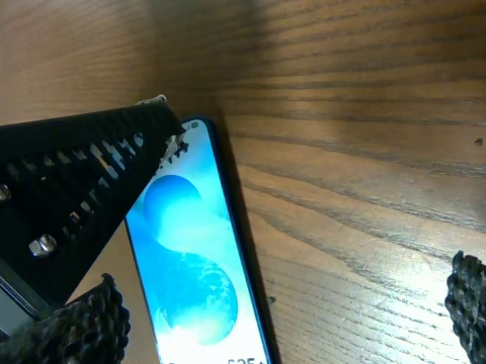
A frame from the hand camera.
Prompt: Work out how far left or right the phone is from the claw.
A) 4.7 centimetres left
B) 4.7 centimetres right
Response: A

Prompt: What's the remaining forward stroke to the phone?
A) 8.7 centimetres
B) 23.6 centimetres
C) 5.3 centimetres
D) 14.3 centimetres
Response: A

